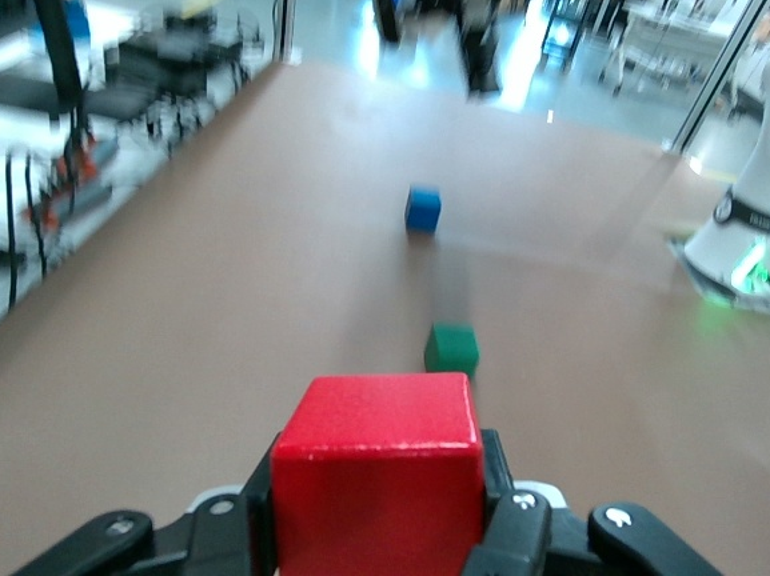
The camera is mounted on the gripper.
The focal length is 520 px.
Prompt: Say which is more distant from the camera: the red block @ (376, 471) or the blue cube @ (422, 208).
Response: The blue cube is further away.

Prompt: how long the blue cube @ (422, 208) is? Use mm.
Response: close to 76 millimetres

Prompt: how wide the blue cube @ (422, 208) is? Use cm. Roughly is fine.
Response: That'd be about 5 centimetres.

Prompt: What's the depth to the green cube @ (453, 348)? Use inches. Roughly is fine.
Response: Roughly 23 inches from the viewpoint.

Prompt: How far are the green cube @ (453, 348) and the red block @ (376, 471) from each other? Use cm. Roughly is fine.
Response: That's roughly 46 centimetres.

